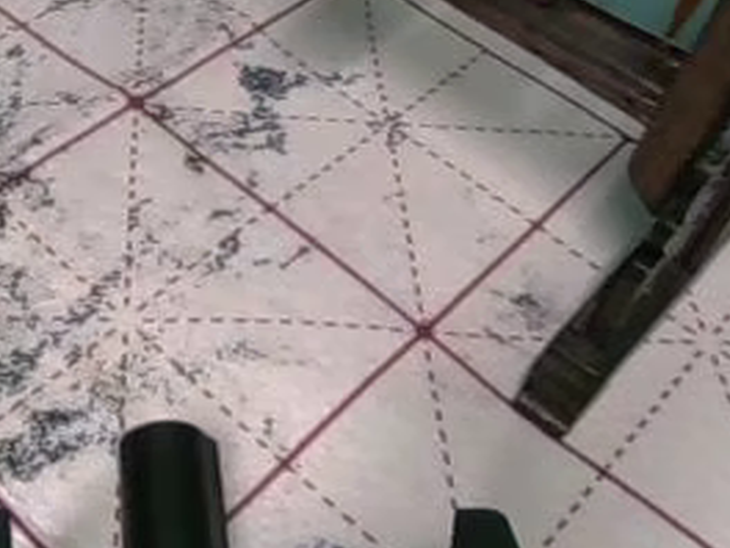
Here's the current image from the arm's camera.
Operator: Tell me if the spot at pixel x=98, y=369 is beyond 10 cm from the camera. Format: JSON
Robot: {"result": true}
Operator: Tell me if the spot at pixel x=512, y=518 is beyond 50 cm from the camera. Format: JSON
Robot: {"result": false}
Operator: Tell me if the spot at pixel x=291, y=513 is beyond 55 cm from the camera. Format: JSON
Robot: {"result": false}
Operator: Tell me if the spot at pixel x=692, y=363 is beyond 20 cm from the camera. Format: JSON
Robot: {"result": true}
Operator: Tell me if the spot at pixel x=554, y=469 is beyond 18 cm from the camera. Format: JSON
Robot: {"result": true}
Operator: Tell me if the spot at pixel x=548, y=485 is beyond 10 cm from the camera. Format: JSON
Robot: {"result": true}
